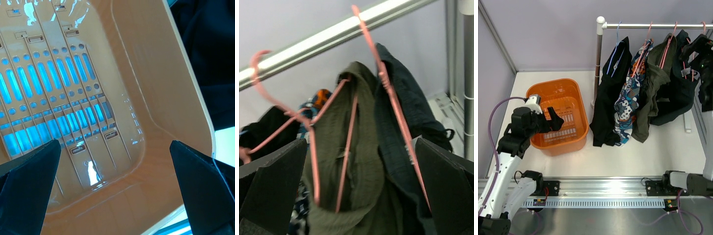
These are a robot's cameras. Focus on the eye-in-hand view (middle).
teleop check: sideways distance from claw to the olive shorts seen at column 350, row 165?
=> left 2.0 centimetres
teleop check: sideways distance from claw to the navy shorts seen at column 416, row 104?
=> right 10.4 centimetres
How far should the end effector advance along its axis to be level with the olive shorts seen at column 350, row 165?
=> about 8.1 centimetres
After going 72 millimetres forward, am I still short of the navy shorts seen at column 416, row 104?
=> yes
